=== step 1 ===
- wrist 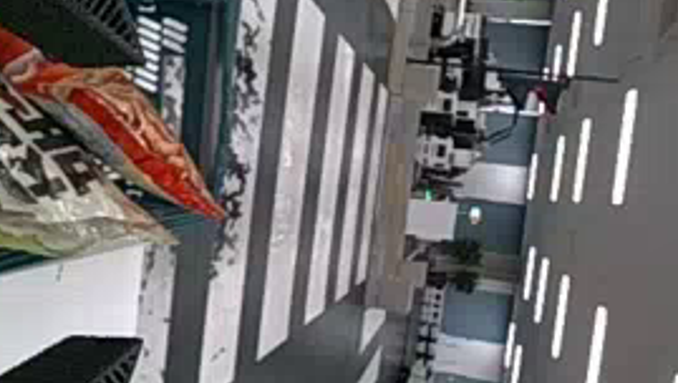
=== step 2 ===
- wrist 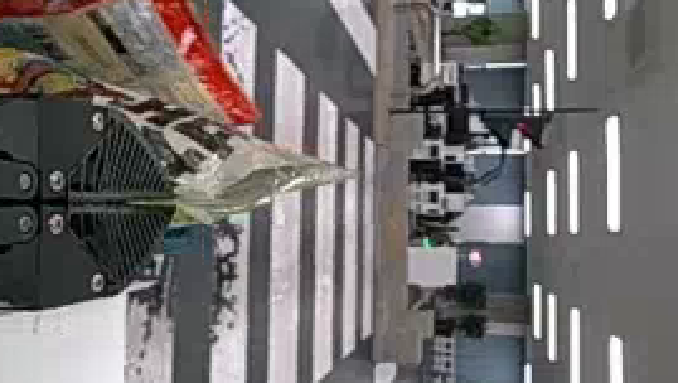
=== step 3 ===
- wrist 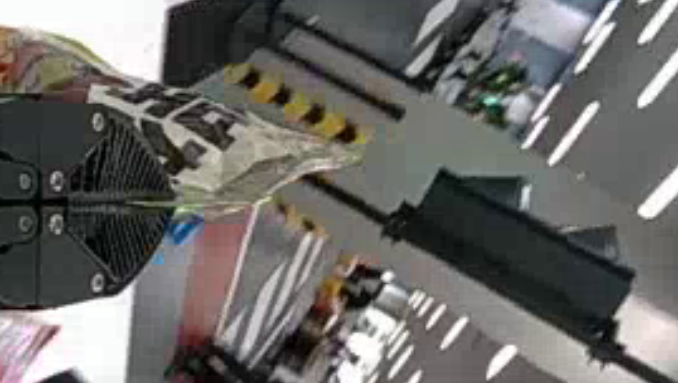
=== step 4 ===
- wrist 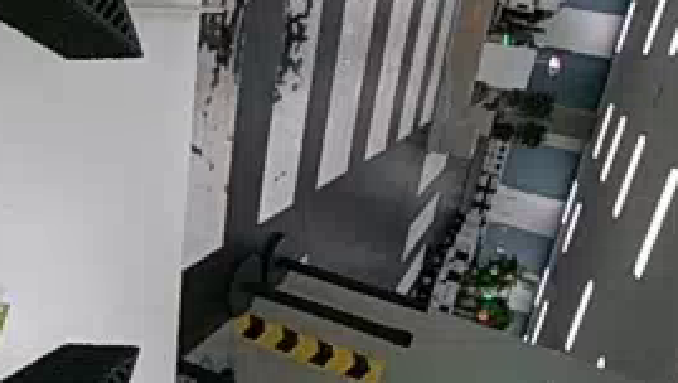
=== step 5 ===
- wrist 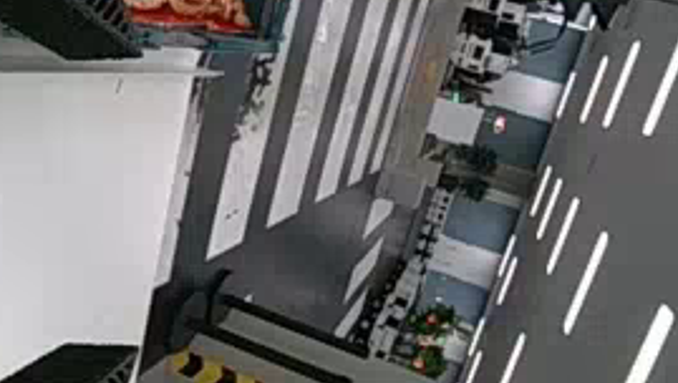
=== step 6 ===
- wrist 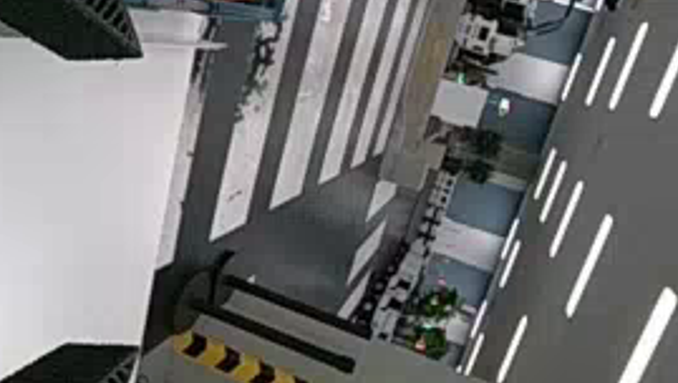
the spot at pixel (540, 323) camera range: 7.6 m.
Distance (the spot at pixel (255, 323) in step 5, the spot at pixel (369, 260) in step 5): 5.1 m.
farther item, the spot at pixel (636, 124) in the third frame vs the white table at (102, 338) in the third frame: The spot at pixel (636, 124) in the third frame.
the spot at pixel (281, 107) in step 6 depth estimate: 3.0 m.
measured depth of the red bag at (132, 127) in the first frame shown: 0.3 m.
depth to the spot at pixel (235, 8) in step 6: 0.4 m.
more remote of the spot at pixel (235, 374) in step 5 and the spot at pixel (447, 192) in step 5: The spot at pixel (447, 192) in step 5.
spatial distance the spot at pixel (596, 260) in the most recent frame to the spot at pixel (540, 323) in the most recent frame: 1.9 m.
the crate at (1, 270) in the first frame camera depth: 0.3 m.
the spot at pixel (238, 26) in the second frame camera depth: 2.8 m.
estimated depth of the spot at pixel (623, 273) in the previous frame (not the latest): 5.1 m.
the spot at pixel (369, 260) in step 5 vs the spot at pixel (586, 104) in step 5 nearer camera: The spot at pixel (369, 260) in step 5.
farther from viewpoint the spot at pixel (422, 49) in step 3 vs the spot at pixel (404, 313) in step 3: The spot at pixel (404, 313) in step 3.
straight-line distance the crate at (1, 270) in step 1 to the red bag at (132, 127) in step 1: 0.1 m.
